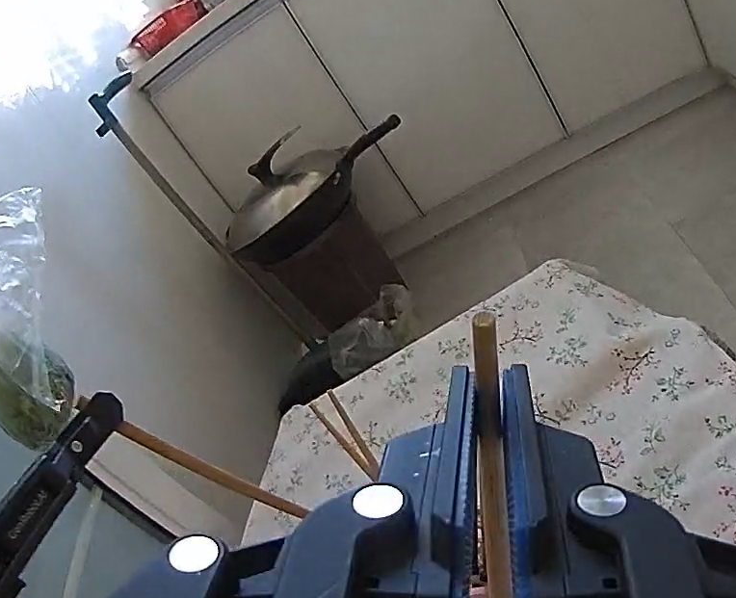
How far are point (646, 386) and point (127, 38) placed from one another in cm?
140.3

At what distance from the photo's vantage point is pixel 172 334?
1.06 m

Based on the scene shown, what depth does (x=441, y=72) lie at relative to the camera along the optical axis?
1248mm

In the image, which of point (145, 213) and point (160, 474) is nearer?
point (160, 474)

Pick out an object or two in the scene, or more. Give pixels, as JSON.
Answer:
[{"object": "paler chopstick", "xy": [487, 471]}]

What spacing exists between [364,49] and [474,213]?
0.50 metres

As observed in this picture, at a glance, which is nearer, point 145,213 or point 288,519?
point 288,519

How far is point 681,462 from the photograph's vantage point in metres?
0.44

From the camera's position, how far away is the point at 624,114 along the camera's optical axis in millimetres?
1285

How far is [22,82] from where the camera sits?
0.90 metres

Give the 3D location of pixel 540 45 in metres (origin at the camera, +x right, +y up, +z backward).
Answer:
(0.372, 0.566, -1.197)

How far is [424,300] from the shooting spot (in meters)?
1.36

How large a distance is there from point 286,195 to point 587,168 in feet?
2.40

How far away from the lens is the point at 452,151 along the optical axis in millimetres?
1363

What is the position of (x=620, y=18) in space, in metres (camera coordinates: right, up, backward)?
(0.553, 0.634, -1.142)

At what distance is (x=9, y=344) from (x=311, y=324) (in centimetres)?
91.2

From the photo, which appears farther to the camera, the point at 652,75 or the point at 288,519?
the point at 652,75

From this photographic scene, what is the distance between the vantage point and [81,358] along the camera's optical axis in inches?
32.51
